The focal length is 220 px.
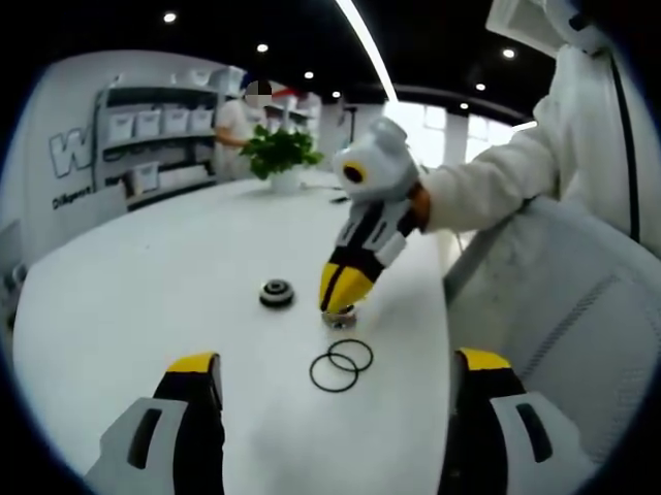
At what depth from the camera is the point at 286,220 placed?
0.56 metres

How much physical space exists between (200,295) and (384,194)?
0.26m

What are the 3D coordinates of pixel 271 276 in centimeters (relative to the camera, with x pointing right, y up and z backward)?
(-9.5, -3.5, -31.2)

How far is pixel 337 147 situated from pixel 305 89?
5.496 ft

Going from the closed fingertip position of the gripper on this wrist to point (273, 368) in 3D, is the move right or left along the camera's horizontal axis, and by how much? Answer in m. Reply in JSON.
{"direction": "left", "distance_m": 0.060}

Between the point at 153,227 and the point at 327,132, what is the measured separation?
17.261 feet

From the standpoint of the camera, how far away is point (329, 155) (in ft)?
16.49

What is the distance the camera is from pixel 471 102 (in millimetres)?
3246

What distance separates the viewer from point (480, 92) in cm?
284.7

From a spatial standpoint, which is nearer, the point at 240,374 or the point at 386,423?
the point at 386,423

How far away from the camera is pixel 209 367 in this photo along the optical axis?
0.256 ft

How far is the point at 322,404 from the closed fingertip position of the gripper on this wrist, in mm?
70

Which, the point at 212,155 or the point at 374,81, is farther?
the point at 374,81

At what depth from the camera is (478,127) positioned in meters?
3.83

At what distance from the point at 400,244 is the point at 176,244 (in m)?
0.45

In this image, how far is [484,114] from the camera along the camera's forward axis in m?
3.62

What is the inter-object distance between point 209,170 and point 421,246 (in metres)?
2.78

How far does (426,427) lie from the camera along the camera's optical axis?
0.399 ft

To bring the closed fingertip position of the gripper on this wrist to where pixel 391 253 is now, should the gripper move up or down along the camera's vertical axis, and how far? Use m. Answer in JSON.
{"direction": "up", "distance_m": 0.059}

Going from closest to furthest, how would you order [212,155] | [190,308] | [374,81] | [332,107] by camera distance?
[190,308] < [212,155] < [374,81] < [332,107]

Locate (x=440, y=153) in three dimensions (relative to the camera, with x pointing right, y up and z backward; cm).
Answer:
(251.8, 240.7, -445.6)

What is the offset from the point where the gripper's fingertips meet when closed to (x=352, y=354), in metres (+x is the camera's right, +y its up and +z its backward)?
(0.013, -0.040, -0.082)

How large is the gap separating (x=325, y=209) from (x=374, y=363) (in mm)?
551

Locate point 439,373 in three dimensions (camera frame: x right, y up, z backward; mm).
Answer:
(100, -116, -171)

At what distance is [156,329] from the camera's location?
0.18 meters

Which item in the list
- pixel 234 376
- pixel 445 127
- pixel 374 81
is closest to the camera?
pixel 234 376

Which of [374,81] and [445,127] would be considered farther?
[445,127]
